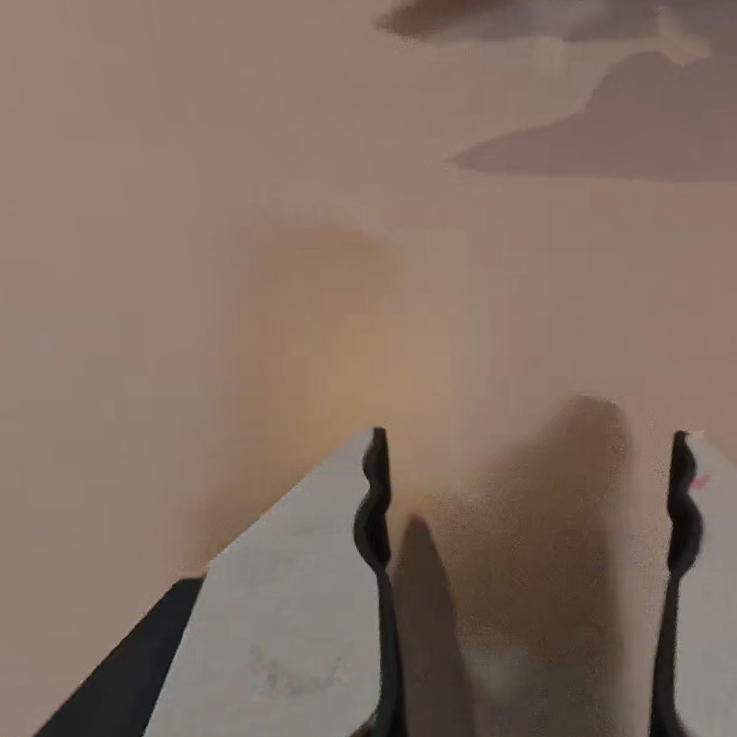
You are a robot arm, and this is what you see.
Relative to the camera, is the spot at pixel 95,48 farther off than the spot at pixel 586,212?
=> Yep
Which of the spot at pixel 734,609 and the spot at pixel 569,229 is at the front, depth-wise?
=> The spot at pixel 734,609
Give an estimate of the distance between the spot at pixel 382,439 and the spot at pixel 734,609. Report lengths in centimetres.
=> 7.2 cm
